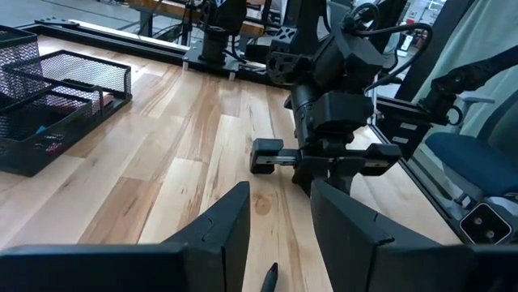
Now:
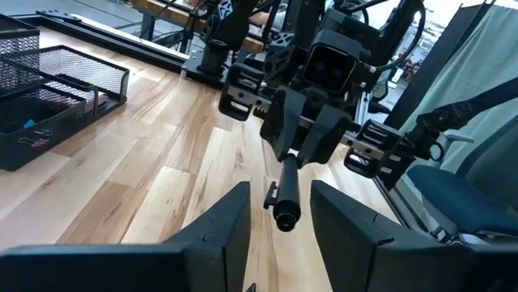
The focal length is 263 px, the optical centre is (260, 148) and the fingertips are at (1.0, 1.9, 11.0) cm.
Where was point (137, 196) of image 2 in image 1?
[152, 189]
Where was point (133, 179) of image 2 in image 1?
[146, 173]
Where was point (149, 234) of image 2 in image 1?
[167, 225]
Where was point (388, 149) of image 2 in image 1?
[402, 118]
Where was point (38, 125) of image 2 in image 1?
[48, 130]
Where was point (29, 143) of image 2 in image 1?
[43, 149]
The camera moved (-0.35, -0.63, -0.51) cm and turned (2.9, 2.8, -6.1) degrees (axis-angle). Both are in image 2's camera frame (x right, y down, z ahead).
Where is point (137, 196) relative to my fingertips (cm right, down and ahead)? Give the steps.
Match in image 1: (152, 189)
Lens distortion: small
Corrected for the turn = (152, 189) rotated by (-2.9, -2.8, 6.1) degrees = (131, 191)
Parallax in x = 131 - 137 = -6 px, too small to triangulate
Estimated depth: about 26.7 cm
Right of the camera = (x - centre x) * depth / focal length = (137 - 260) * 26.7 / 263 = -12.5 cm
Down from the camera = (y - centre y) * depth / focal length = (196 - 148) * 26.7 / 263 = 4.9 cm
Offset = (right, down, depth) - fingertips = (-12.5, 4.9, 26.7) - (1.0, 1.9, 11.0) = (-13.5, 3.0, 15.7) cm
Between the fingers? no
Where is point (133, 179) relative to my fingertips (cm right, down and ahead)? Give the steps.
Match in image 1: (146, 173)
Lens distortion: small
Corrected for the turn = (146, 173) rotated by (-2.9, -2.8, 6.1) degrees = (127, 174)
Parallax in x = 127 - 133 = -6 px, too small to triangulate
Estimated depth: about 28.5 cm
Right of the camera = (x - centre x) * depth / focal length = (133 - 260) * 28.5 / 263 = -13.8 cm
Down from the camera = (y - centre y) * depth / focal length = (179 - 148) * 28.5 / 263 = 3.4 cm
Offset = (right, down, depth) - fingertips = (-13.8, 3.4, 28.5) - (1.0, 1.9, 11.0) = (-14.8, 1.5, 17.5) cm
Between the fingers? no
